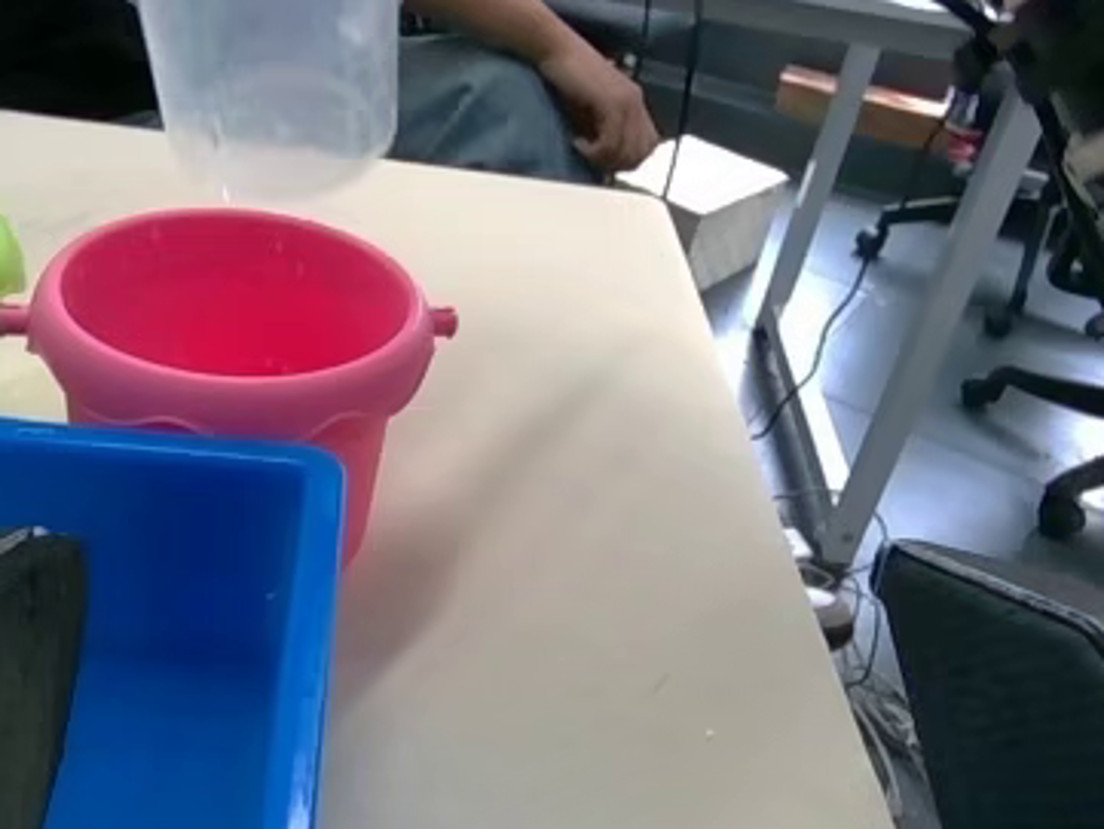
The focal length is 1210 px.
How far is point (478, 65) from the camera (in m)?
1.01
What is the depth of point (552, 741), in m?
0.34
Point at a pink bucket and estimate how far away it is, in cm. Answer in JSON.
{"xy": [258, 325], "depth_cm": 40.2}
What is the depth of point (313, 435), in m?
0.33
